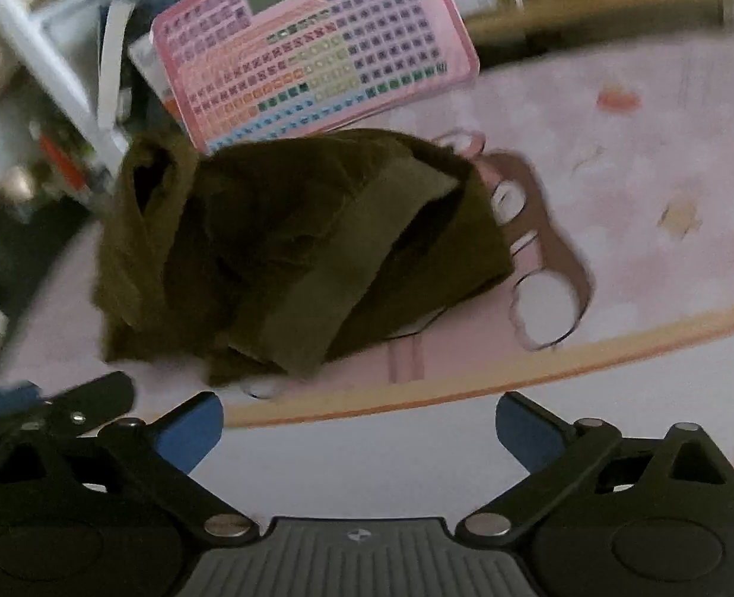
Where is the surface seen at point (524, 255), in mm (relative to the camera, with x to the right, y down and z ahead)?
(85, -23, 230)

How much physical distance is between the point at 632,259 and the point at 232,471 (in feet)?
0.779

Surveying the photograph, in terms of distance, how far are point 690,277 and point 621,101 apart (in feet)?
0.582

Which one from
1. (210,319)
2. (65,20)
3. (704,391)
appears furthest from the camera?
(65,20)

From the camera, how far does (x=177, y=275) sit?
24.5 cm

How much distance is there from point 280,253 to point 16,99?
0.922 metres

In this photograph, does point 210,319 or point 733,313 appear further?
point 210,319

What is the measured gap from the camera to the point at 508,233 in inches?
9.60

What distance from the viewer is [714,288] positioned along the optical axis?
0.166 meters

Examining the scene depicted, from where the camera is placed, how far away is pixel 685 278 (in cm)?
17.7

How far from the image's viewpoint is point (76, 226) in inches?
24.34

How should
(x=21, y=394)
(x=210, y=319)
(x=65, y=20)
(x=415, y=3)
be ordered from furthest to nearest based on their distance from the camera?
(x=65, y=20) → (x=415, y=3) → (x=210, y=319) → (x=21, y=394)

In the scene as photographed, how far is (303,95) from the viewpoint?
408 millimetres

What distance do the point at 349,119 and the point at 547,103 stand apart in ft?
0.631

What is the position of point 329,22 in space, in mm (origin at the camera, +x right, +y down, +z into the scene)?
(-36, -268, 372)

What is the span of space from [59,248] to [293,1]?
519mm

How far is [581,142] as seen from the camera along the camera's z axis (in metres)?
0.267

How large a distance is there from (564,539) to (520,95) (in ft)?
1.188

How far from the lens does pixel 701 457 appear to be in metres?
0.066

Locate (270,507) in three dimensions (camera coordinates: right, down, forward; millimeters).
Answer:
(-46, 102, 196)

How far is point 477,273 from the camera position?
21.0 cm

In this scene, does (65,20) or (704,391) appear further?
(65,20)
